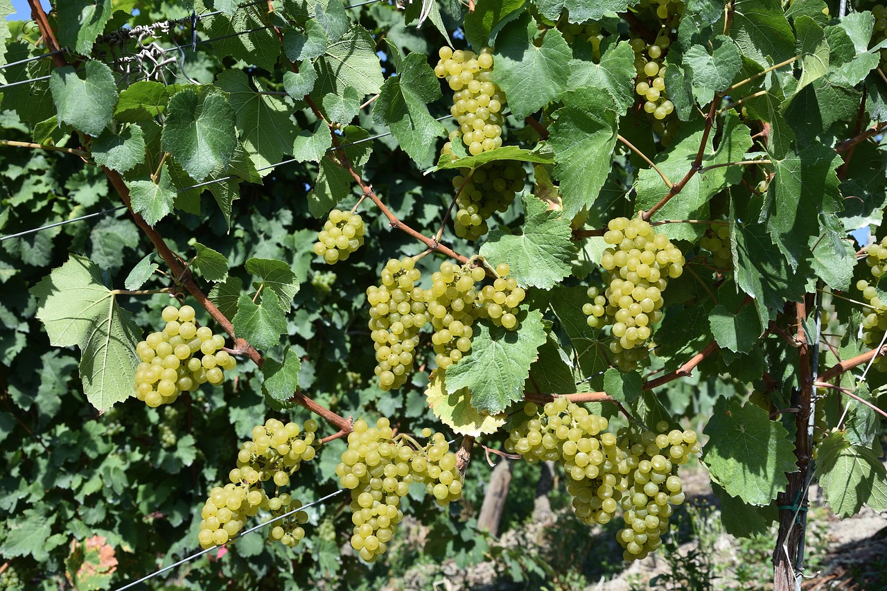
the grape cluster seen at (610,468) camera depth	0.95 meters
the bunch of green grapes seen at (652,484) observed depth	0.95 meters
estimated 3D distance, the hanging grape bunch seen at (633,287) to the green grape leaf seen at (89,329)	0.56 meters
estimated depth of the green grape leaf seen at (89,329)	0.99 meters
